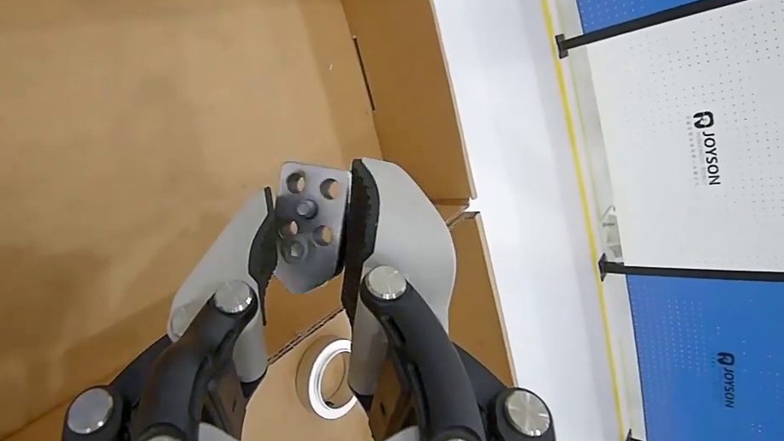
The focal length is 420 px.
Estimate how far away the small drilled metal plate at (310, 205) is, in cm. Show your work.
Actual span ≈ 3.8 cm
Edge pixels: (299, 293), (316, 165)
Span in the image = √((316 - 299)² + (293 - 165)²) = 129 px
Depth = focal length × actual span / span in the image = 420 × 3.8 / 129 = 12.4 cm
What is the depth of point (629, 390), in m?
2.841
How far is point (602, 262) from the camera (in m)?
2.602
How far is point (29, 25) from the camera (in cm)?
17.6
